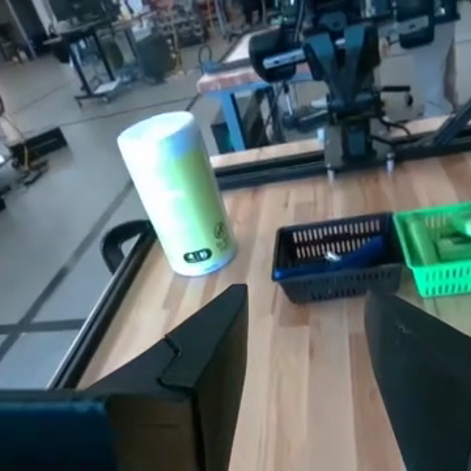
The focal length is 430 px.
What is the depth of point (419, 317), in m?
0.086
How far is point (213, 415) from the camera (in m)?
0.070
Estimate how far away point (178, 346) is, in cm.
7.2
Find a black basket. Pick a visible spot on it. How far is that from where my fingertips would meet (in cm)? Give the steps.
Where the fingertips would meet: pixel (309, 313), depth: about 11.0 cm
Black basket: pixel (338, 236), depth: about 58.3 cm
Forward = object depth - fingertip depth = 58.3 - 11.0 = 47.3 cm
Right of the fingertips: about 8.4 cm
Down from the fingertips: about -2.3 cm
Straight-line distance = sqrt(forward^2 + right^2 + down^2) = sqrt(47.3^2 + 8.4^2 + (-2.3)^2) = 48.1 cm
